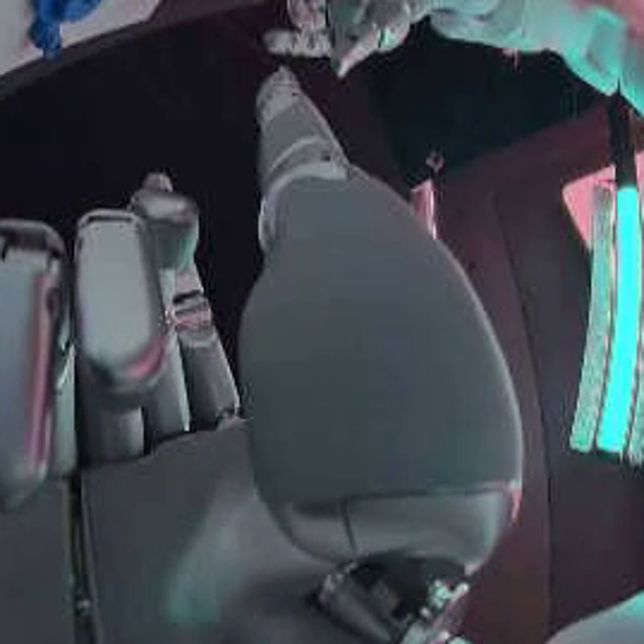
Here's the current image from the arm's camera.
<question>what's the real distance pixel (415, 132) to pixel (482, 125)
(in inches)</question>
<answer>About 24.3 in.</answer>
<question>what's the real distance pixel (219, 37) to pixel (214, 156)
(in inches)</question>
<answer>About 15.9 in.</answer>
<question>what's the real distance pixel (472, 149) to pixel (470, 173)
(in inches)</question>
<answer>About 7.3 in.</answer>
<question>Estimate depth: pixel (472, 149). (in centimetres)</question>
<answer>I'd say 260.2 cm.</answer>
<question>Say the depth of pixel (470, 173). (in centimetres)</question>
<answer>Somewhere near 261.2 cm.</answer>
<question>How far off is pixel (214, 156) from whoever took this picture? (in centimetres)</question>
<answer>Roughly 81.6 cm from the viewpoint.</answer>
